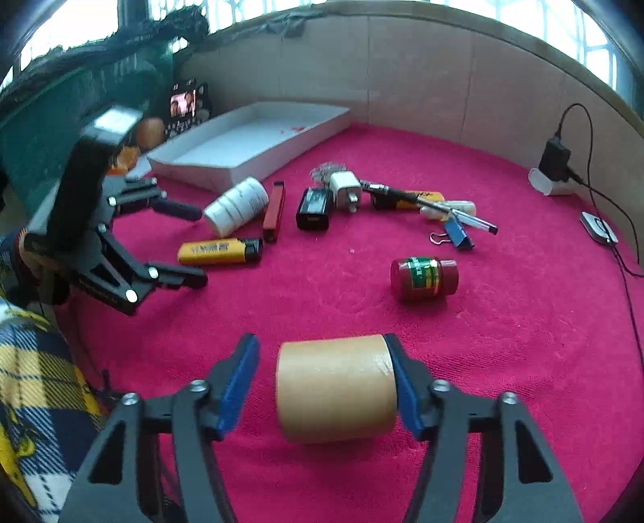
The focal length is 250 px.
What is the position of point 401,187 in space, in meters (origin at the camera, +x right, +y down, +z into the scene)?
(0.095, -0.097, 0.267)

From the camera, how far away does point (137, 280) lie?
137mm

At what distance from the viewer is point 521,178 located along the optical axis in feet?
0.990

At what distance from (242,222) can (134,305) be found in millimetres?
124

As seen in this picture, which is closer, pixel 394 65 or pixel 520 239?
pixel 520 239

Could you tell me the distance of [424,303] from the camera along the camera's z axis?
163 millimetres

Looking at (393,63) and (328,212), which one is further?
(393,63)

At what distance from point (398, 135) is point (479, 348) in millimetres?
400

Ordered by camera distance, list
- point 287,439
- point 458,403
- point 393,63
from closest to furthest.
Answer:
point 458,403
point 287,439
point 393,63

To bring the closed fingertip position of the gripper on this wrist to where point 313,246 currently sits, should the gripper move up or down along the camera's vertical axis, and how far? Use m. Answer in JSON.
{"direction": "up", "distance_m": 0.057}

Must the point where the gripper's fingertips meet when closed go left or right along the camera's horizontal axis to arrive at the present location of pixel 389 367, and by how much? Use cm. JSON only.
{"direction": "right", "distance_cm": 2.7}

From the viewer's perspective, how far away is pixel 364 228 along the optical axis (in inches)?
8.62

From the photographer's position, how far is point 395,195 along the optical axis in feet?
0.725

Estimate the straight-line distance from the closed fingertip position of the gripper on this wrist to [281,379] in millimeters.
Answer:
43

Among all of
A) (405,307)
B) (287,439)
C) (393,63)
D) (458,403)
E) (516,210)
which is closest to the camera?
(458,403)

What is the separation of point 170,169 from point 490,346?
424 millimetres

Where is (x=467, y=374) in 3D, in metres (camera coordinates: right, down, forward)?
(0.092, 0.065, 0.125)

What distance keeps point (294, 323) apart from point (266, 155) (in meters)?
0.209

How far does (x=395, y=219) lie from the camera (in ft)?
0.742

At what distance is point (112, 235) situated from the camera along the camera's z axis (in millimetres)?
137

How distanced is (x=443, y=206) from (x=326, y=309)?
14.3cm

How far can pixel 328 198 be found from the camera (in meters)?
0.219

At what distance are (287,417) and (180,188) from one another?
32.9cm

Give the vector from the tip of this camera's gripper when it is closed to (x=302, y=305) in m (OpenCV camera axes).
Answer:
(-0.013, -0.012, 0.039)

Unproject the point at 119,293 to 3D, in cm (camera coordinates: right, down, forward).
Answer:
(-12.7, 1.4, 11.9)

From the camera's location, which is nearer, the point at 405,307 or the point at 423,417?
the point at 423,417

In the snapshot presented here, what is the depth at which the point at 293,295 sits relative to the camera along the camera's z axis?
0.570 ft
